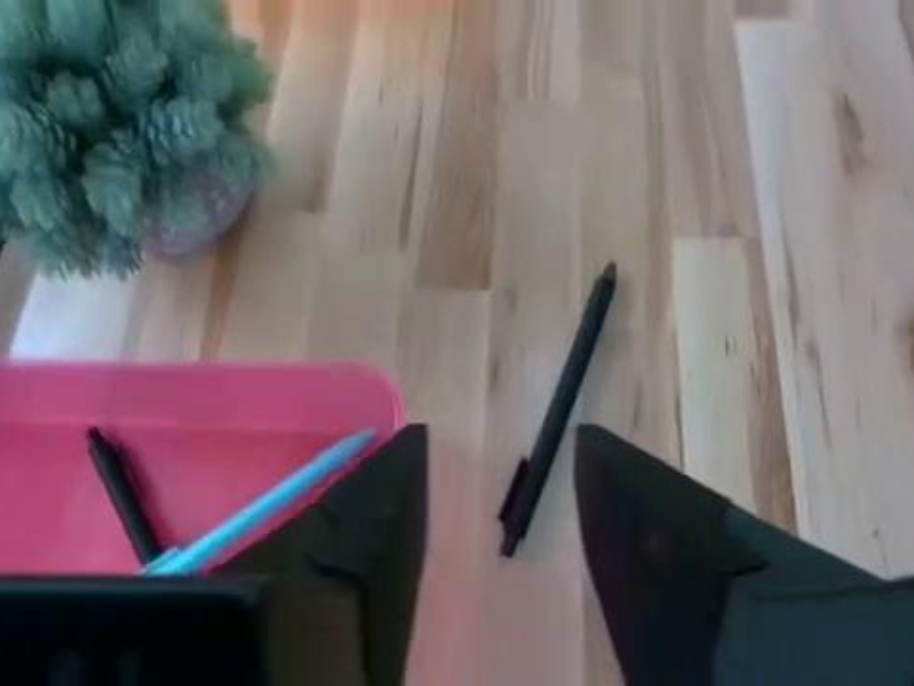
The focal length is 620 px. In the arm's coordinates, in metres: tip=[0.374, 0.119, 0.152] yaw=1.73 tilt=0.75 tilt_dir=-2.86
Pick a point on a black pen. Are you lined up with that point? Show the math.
Black pen: at (530, 479)
Spot straight below the gripper: (527, 543)
Gap right in the picture ≈ 0.002 m
Gap up in the picture ≈ 0.027 m
Picture right, in the arm's axes = (cos(yaw), sin(yaw)) = (cos(1.73), sin(1.73)) = (-0.159, 0.987)
Picture up, in the arm's axes = (-sin(yaw), cos(yaw)) = (-0.987, -0.159)
Move = gap right × picture right + gap up × picture up = 0.002 × (-0.159, 0.987) + 0.027 × (-0.987, -0.159) = (-0.027, -0.002) m
Goal = tip + move = (0.374, 0.119) + (-0.027, -0.002) = (0.347, 0.117) m
Distance to move = √((-0.027)² + (-0.002)²) = 0.027 m
Lined up (within 0.02 m)? 0.027 ≥ 0.02, so no
